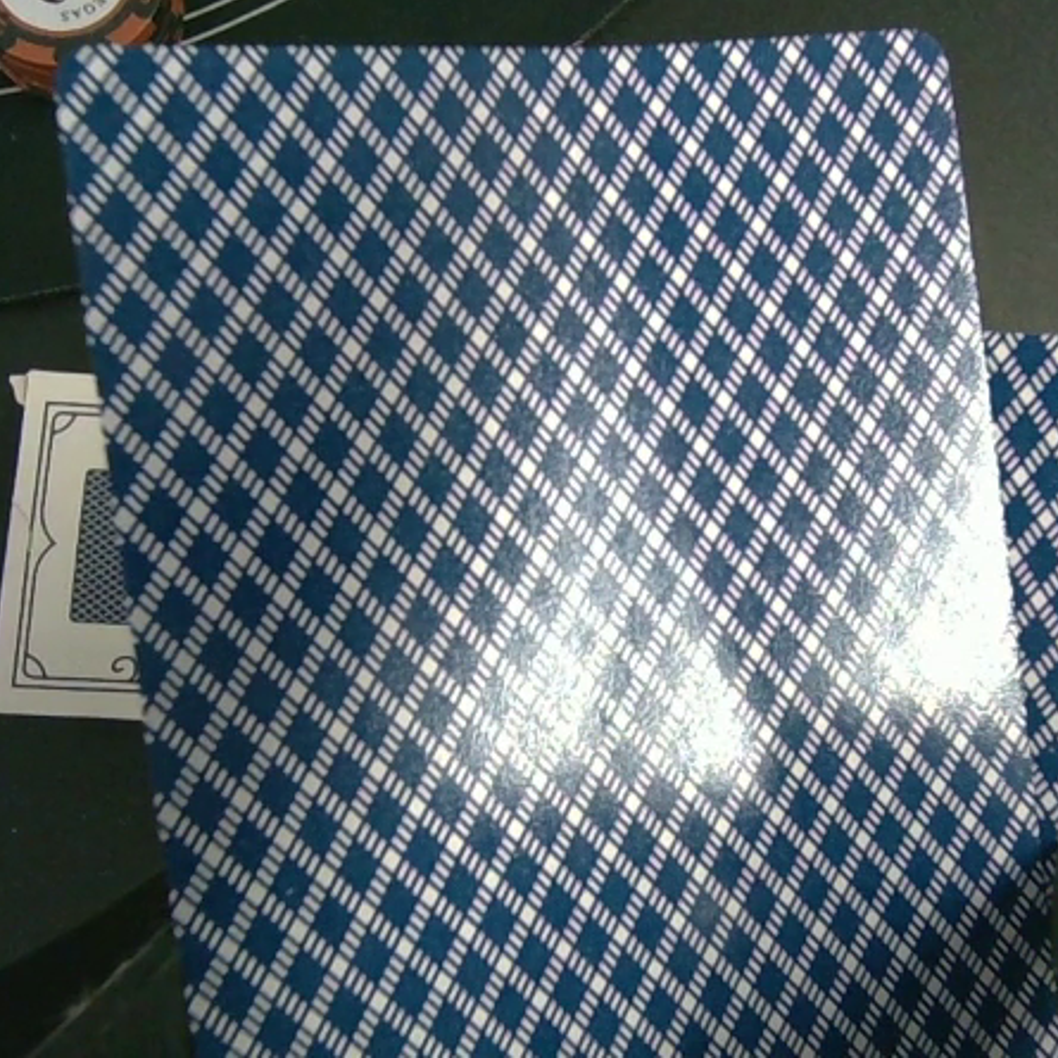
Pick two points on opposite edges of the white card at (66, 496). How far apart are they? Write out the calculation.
True span: about 6.5 cm
Edge pixels: (56, 717), (73, 373)
Apparent span = sqrt((73 - 56)^2 + (717 - 373)^2) = 344 px
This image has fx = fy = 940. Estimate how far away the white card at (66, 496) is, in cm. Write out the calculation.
Depth = focal length * true span / apparent span = 940 * 6.5 / 344 = 17.8 cm
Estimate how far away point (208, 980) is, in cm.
6.5
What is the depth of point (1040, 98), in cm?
22.1
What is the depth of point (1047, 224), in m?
0.218
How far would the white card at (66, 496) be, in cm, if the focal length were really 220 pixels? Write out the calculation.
Depth = focal length * true span / apparent span = 220 * 6.5 / 344 = 4.2 cm
